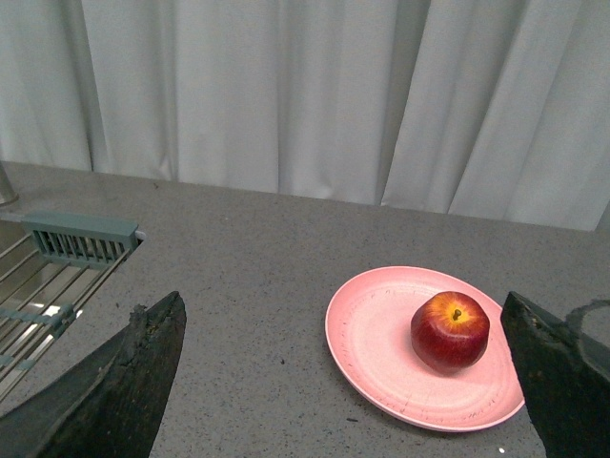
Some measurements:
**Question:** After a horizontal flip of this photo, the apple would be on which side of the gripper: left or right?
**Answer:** left

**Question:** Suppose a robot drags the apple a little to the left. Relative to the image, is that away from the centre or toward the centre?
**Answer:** toward the centre

